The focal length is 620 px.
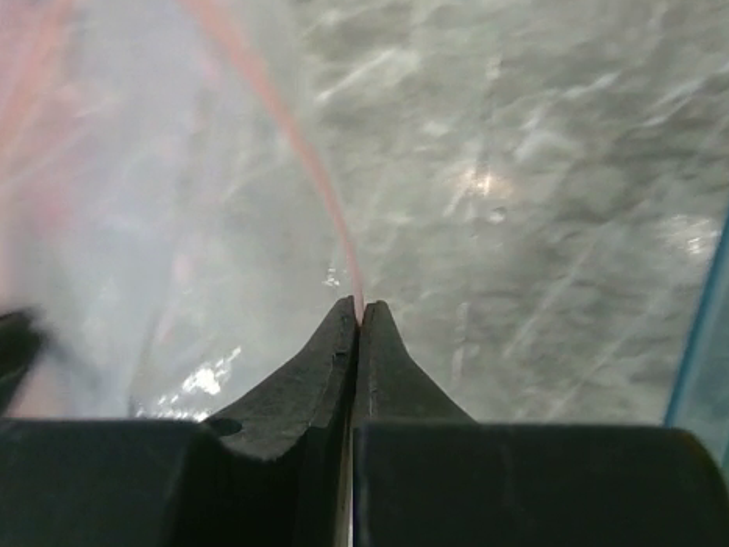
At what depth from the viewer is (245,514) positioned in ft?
0.16

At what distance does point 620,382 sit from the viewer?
8.87 inches

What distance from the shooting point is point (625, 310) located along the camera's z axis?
21.5 centimetres

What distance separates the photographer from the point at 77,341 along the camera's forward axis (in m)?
0.35

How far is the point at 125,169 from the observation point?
12.34 inches

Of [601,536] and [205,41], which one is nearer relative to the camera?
[601,536]

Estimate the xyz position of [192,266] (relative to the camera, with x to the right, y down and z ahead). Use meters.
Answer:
(-0.088, -0.004, 0.318)

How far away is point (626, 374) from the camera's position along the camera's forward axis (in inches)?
8.75

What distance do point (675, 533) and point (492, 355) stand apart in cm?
23.4

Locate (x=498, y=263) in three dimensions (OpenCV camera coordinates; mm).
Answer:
(54, -4, 244)

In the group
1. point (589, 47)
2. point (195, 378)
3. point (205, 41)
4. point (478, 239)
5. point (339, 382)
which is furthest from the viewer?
point (195, 378)

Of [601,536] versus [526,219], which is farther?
[526,219]

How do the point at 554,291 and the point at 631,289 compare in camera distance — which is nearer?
the point at 631,289

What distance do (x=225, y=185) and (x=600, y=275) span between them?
179mm

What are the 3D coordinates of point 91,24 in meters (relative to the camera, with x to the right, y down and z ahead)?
(-0.136, -0.124, 0.302)

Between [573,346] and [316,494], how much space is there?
193 millimetres

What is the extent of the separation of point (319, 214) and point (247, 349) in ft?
0.27

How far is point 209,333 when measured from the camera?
326 mm

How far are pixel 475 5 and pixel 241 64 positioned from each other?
4.69 inches

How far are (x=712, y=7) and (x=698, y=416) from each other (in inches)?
5.25

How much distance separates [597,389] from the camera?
233 mm

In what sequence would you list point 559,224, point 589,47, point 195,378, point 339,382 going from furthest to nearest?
1. point 195,378
2. point 559,224
3. point 589,47
4. point 339,382

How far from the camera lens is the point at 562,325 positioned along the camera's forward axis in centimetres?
23.3
